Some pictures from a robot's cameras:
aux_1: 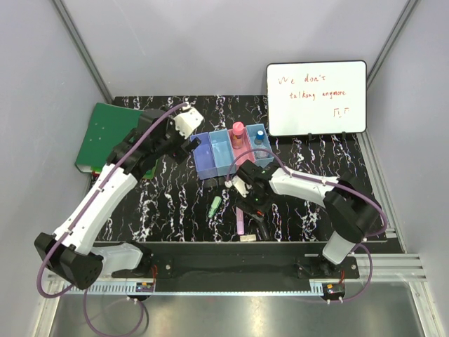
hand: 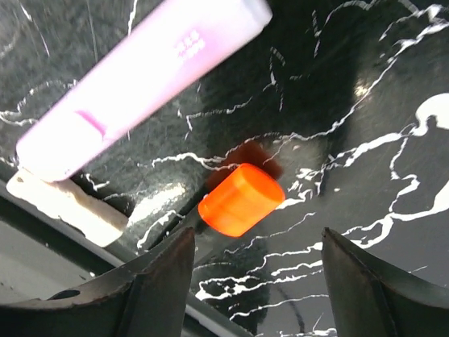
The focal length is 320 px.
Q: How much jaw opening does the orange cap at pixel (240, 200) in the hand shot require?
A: 0.024 metres.
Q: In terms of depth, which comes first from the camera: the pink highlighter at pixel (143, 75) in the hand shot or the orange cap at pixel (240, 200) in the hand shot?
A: The pink highlighter.
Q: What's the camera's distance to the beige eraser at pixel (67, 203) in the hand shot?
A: 0.152 metres.
